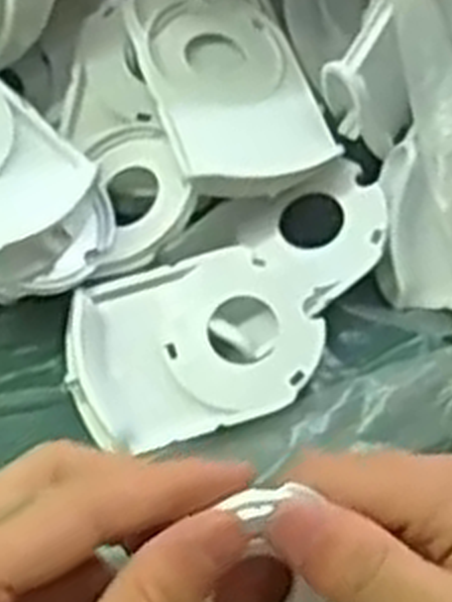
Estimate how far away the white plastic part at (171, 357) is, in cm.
39.6
